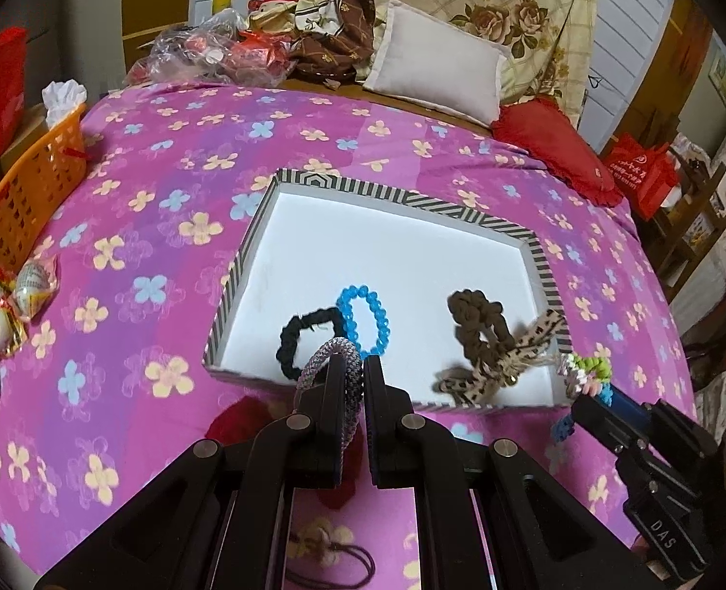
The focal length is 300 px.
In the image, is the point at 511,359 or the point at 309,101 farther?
the point at 309,101

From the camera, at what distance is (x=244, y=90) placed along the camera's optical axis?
19.53 inches

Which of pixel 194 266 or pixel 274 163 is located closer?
pixel 194 266

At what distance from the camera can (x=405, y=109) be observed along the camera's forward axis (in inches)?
25.80

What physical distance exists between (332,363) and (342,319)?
131 mm

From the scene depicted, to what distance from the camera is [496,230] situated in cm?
34.6

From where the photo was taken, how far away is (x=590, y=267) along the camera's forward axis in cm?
40.5

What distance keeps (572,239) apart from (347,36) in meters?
0.749

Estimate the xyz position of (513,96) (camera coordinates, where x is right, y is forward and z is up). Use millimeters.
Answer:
(505, 739, 651)

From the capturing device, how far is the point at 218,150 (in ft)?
1.175

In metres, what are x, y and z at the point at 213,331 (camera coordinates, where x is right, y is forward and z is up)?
(-0.104, 0.190, -0.025)

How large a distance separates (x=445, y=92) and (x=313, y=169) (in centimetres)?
57.3

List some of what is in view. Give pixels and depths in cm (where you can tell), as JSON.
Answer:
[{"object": "grey braided band", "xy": [351, 379]}, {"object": "striped tray", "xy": [541, 263], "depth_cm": 32.1}]

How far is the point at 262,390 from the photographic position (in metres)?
0.205

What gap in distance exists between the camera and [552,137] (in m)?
0.600

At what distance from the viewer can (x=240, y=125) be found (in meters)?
0.404

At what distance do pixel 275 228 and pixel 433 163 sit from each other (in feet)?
0.857

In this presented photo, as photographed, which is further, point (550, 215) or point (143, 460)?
point (550, 215)
